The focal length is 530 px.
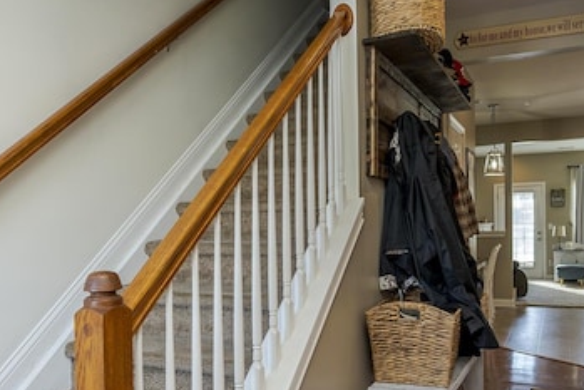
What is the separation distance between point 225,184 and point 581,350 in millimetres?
4596

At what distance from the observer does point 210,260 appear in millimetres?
2378

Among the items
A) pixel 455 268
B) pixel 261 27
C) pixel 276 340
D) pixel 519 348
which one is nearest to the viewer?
pixel 276 340

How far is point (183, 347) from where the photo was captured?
2.00 meters

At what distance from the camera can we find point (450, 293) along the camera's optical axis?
7.13ft

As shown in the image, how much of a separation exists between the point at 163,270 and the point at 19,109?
3.98 feet

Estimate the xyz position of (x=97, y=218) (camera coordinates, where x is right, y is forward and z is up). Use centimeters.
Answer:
(-79, 224, -10)

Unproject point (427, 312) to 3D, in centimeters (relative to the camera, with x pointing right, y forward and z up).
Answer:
(53, 201, -46)

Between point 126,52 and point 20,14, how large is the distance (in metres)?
0.47

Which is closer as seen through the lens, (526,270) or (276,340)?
(276,340)

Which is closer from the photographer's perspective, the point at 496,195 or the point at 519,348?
the point at 519,348

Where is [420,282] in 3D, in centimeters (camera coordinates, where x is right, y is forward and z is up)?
(56, 222, -37)

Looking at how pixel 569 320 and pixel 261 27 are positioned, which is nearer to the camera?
pixel 261 27

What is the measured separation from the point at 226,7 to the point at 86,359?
2483mm

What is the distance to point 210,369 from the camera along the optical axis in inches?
70.6

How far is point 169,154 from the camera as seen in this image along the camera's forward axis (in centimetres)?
261

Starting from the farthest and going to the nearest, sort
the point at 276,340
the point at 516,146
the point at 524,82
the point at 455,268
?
the point at 516,146
the point at 524,82
the point at 455,268
the point at 276,340

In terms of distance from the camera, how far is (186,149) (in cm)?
269

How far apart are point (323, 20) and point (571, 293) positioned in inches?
270

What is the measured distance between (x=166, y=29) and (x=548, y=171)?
1020 centimetres

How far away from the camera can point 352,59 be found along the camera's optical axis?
215 cm

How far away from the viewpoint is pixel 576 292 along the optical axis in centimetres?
856

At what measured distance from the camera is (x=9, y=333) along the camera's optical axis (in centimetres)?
189
